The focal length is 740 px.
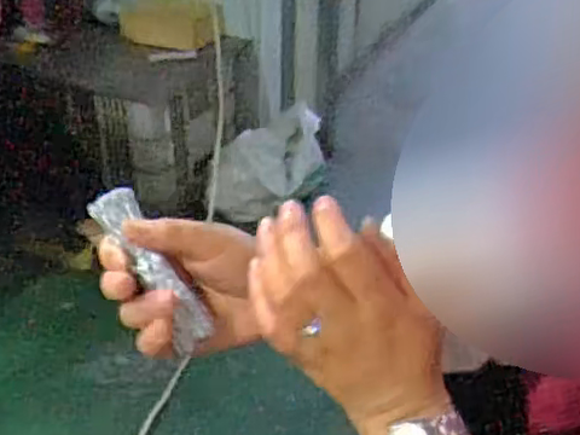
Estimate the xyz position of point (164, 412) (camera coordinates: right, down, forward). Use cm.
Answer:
(-18.7, 29.2, 109.9)

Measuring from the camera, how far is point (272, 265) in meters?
0.422

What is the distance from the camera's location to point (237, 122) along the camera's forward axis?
5.803 feet

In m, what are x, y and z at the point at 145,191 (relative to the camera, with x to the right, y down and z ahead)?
(-0.295, -0.053, 1.497)

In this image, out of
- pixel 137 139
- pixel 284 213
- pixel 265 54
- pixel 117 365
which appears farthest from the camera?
pixel 265 54

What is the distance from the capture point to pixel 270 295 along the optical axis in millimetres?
422

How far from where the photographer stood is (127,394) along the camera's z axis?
3.841 ft

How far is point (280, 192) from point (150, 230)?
1124 mm

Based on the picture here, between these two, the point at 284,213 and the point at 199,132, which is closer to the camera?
the point at 284,213

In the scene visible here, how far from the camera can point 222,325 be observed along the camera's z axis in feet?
1.556

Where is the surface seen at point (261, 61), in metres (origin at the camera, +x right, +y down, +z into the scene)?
(-0.070, -0.383, 1.805)

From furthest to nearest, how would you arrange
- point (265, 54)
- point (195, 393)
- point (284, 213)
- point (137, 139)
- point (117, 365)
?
1. point (265, 54)
2. point (137, 139)
3. point (117, 365)
4. point (195, 393)
5. point (284, 213)

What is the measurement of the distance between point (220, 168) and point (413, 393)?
121.9 cm

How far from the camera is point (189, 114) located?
1566 millimetres

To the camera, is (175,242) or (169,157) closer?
(175,242)

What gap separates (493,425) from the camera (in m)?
0.612

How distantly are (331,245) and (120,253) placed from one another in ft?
0.427

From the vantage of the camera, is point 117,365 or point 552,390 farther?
point 117,365

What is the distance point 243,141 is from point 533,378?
1130mm

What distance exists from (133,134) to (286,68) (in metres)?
0.504

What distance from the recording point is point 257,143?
5.391 feet

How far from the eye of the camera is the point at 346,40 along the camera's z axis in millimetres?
1795

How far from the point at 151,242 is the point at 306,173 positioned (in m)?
1.157
